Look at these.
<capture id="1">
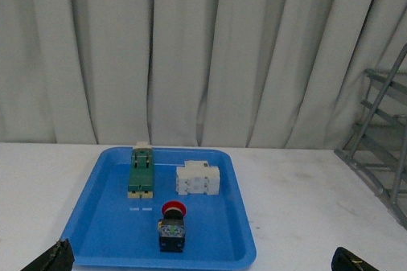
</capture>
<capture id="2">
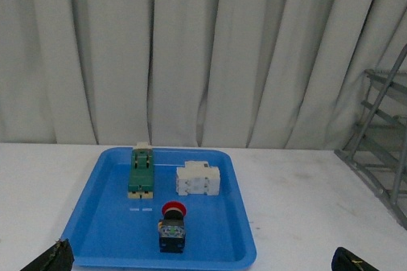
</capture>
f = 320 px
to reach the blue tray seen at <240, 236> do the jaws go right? yes
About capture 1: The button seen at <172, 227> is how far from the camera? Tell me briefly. Estimated at 45.7 cm.
